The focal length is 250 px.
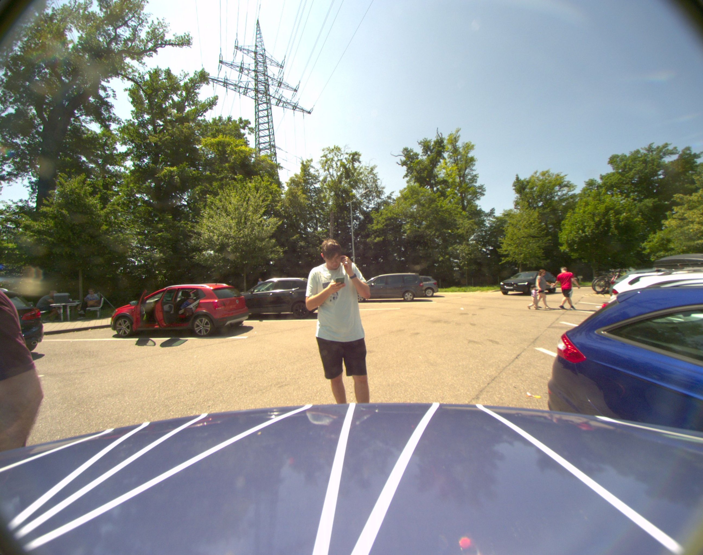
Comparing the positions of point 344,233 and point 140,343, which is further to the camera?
point 344,233

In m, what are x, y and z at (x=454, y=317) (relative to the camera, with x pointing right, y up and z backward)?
(3.90, -1.42, -9.50)

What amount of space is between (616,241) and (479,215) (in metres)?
14.4

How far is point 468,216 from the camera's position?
3355cm

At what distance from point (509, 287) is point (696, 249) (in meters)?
9.30

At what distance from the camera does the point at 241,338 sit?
23.6 ft

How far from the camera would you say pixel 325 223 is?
2937cm

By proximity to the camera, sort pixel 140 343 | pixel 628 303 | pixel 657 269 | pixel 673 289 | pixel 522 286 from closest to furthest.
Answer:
pixel 673 289
pixel 628 303
pixel 140 343
pixel 657 269
pixel 522 286

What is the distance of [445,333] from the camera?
701 centimetres

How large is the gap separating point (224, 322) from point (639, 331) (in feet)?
25.1

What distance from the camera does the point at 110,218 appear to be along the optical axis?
12358mm

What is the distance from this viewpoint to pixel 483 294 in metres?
19.3

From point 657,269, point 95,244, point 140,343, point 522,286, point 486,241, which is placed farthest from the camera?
point 486,241

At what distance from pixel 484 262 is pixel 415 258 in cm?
1235

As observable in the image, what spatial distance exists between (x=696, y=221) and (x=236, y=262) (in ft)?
87.6

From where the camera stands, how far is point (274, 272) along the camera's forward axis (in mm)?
22321

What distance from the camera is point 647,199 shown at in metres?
42.8

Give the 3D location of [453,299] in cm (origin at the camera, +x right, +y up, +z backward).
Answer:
(664, -126, -1624)

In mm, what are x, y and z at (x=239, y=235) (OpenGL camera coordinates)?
(-6921, 2761, -15058)

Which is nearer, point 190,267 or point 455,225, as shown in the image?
point 190,267

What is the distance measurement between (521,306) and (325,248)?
17583 mm

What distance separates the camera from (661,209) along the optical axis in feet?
149
